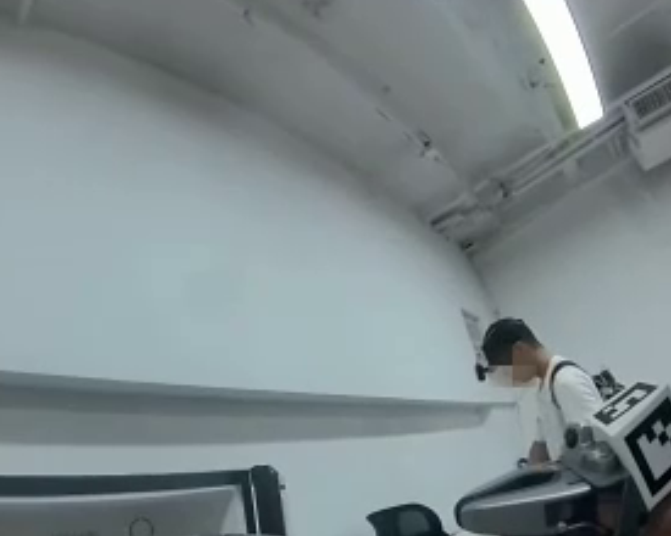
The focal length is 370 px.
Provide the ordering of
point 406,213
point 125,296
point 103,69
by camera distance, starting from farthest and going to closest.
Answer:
point 406,213
point 103,69
point 125,296

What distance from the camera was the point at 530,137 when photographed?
116.71 inches

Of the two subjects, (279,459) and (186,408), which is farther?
(279,459)

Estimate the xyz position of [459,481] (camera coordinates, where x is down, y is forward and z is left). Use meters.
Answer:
(1.189, 1.950, -0.788)

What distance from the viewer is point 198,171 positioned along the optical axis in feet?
4.597

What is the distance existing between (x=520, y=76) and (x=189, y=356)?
2.767 metres

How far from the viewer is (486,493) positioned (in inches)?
10.46

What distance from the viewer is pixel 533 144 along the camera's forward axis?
303.3 cm

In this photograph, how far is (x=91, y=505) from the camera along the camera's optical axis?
0.275 metres

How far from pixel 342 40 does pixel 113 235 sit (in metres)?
1.685

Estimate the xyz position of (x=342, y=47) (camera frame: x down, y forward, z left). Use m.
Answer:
(-1.220, 2.017, -0.088)

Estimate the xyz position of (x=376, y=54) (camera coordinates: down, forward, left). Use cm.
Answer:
(-122.3, 211.8, -27.8)

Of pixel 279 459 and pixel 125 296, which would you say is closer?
pixel 125 296

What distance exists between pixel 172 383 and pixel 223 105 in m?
1.460

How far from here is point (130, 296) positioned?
3.002ft

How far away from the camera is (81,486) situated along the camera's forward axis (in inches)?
10.91

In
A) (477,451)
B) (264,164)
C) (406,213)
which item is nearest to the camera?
(264,164)

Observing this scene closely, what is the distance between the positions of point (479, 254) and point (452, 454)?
233.3cm

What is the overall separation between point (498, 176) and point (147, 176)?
2871 millimetres

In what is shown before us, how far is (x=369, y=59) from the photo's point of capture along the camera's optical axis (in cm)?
212.2

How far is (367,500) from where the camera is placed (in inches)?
52.48

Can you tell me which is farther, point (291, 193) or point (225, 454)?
point (291, 193)

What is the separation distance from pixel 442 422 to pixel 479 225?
2047 millimetres
